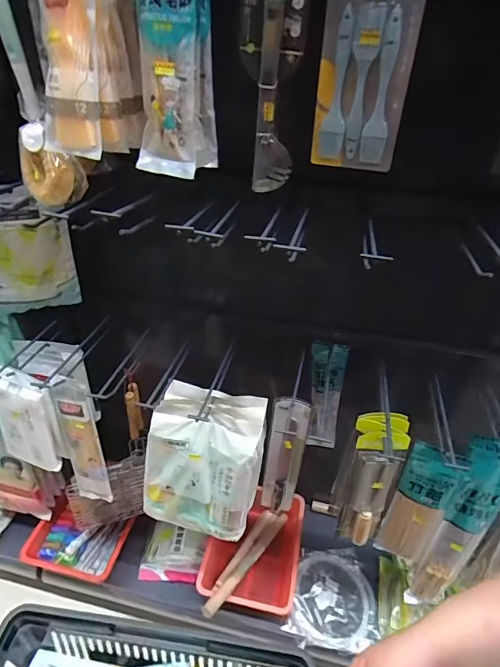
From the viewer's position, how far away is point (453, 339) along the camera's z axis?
1.07 meters

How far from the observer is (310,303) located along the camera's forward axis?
1.10 meters

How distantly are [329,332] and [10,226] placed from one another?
0.71 m

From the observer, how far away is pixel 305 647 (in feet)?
3.68

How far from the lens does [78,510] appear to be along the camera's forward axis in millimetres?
1137

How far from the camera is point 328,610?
1190 millimetres

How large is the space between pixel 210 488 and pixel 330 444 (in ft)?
1.40

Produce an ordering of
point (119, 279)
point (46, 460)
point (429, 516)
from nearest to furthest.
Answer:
point (429, 516) < point (46, 460) < point (119, 279)

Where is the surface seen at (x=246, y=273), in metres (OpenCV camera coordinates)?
(-0.008, -0.163, 1.110)

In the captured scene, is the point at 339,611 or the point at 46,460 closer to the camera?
the point at 46,460

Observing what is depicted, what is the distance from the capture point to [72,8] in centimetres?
43.3

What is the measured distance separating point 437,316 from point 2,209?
1.00m

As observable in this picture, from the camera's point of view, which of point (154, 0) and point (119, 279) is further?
point (119, 279)

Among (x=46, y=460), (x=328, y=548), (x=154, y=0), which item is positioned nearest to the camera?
(x=154, y=0)

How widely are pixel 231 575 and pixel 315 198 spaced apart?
101.9cm

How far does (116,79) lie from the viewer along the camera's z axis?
1.646ft

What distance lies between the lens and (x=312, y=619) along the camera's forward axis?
116.6 centimetres

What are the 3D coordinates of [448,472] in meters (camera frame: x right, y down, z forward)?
(0.367, 0.256, 0.767)

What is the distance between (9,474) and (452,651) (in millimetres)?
1128

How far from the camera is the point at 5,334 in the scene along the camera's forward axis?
92.8cm

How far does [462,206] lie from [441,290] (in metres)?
0.27

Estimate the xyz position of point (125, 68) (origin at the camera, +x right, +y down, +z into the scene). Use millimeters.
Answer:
(-157, -334, 508)

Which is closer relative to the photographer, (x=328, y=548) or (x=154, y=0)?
(x=154, y=0)
